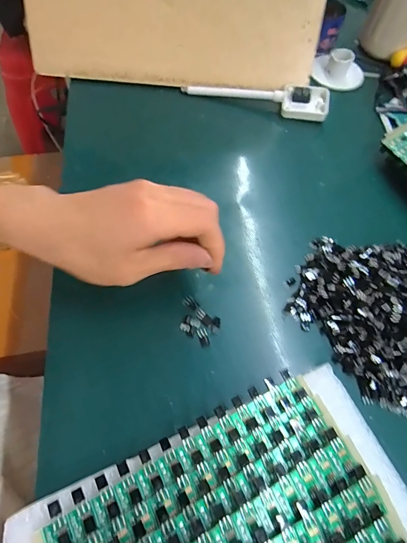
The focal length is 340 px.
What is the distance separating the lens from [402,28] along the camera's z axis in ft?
1.35

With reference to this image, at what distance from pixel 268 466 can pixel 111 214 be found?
0.17 meters

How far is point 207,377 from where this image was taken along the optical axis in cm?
23.1

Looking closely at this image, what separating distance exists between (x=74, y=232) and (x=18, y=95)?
1.00m

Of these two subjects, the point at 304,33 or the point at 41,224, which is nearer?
the point at 41,224

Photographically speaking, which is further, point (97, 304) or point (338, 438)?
point (97, 304)

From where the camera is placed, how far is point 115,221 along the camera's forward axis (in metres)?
0.20

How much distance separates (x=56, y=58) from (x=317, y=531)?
46.7cm

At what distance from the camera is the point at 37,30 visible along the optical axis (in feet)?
1.22

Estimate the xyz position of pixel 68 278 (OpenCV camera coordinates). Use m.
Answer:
(-0.100, 0.005, 0.254)

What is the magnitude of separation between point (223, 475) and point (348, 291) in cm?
15.2

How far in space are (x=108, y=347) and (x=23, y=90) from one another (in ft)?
3.29

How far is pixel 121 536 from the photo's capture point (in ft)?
0.56

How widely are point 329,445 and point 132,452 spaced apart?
0.11 metres

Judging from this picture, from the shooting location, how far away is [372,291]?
0.25 m

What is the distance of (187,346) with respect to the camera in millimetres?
242

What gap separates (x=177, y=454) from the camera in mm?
191

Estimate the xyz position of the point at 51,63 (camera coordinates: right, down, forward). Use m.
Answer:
(-0.164, -0.225, 0.372)

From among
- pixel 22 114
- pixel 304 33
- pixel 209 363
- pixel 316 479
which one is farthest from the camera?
pixel 22 114

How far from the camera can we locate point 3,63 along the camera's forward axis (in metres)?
0.91

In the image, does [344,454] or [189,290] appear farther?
[189,290]

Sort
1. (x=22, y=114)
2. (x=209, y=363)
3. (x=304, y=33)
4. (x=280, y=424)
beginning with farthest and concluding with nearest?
(x=22, y=114), (x=304, y=33), (x=209, y=363), (x=280, y=424)

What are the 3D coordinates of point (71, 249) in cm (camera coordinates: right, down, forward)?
(-8.0, -1.3, 20.9)
